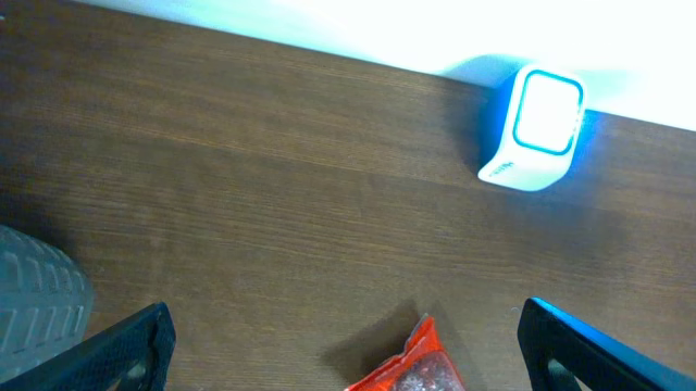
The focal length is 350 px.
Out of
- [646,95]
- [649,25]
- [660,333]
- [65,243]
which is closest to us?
[65,243]

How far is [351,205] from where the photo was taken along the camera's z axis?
39.6 cm

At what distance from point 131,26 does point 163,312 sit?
1.426 feet

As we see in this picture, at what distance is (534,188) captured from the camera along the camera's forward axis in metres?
0.430

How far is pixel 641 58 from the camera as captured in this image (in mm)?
401

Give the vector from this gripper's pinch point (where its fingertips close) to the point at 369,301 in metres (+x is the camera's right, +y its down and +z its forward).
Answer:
(0.021, 0.077, 0.276)

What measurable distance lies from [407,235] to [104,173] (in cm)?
32.4

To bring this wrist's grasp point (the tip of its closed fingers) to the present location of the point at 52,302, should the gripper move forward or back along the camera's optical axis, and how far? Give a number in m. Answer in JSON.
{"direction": "forward", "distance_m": 0.158}

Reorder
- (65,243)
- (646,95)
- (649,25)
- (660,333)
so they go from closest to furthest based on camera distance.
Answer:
(65,243) < (649,25) < (660,333) < (646,95)

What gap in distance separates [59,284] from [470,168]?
42.0 centimetres

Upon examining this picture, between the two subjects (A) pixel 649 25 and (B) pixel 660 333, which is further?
(B) pixel 660 333

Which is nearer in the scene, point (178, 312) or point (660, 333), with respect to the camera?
point (178, 312)

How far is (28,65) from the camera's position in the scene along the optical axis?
37.1 cm

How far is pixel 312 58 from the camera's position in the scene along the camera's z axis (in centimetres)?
43.6

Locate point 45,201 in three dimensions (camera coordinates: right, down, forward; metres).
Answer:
(-0.296, 0.005, 0.339)

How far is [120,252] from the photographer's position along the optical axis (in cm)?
34.0

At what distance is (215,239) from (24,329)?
0.160 m

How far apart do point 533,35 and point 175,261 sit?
44.8 cm

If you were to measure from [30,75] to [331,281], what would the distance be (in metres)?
0.384

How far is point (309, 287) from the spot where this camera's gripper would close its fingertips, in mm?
279

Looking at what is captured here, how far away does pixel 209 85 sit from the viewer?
40.2 centimetres

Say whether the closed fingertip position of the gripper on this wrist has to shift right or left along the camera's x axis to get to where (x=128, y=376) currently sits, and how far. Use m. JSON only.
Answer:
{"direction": "left", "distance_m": 0.052}

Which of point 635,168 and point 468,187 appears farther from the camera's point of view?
point 635,168

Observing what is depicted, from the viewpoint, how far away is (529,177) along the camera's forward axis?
410 millimetres

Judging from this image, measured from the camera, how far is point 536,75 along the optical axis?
38.4 centimetres

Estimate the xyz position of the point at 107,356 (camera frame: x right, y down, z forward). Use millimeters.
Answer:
(-50, 33, 72)

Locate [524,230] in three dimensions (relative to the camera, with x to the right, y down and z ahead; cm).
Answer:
(21.3, 4.2, 42.8)
